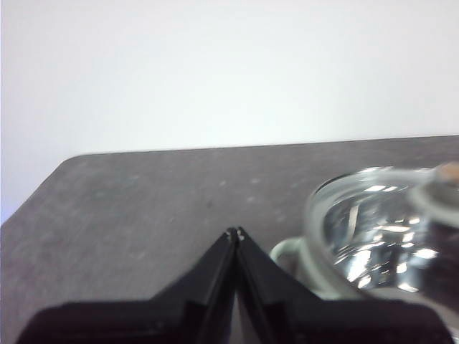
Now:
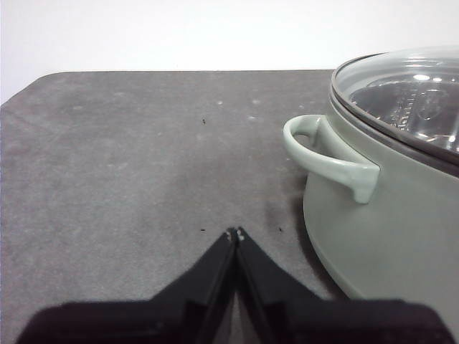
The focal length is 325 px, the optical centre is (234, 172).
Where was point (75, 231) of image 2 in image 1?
hidden
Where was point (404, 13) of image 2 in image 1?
[382, 93]
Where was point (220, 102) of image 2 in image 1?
[223, 183]
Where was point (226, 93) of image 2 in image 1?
[228, 172]
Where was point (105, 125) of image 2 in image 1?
[124, 212]
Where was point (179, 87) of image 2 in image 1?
[187, 167]
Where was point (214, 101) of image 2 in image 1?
[217, 181]
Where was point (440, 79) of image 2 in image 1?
[397, 190]
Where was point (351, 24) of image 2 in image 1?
[336, 104]
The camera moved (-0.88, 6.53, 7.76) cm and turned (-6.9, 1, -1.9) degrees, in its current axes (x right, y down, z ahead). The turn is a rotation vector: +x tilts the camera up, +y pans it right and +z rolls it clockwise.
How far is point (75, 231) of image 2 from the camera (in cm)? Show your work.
Match in image 1: hidden, so can't triangulate
Estimated depth ≈ 30.2 cm
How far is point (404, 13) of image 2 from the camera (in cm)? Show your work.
Match in image 1: (382, 93)
Lens distortion: small
Without the rotation = (382, 93) rotated by (6.9, -1, 1.9) degrees = (384, 56)
Parallax in y = 56 − 13 = 43 px
Pixels from centre = 56 − 172 = -116 px
Depth = (focal length × move down − pixels from centre × move ahead) ÷ parallax = (325 × 6.53 − (-116) × 7.76) ÷ 43 = (2122.25 − (-900.16)) ÷ 43 = 3022.41 ÷ 43 = 70.3 cm
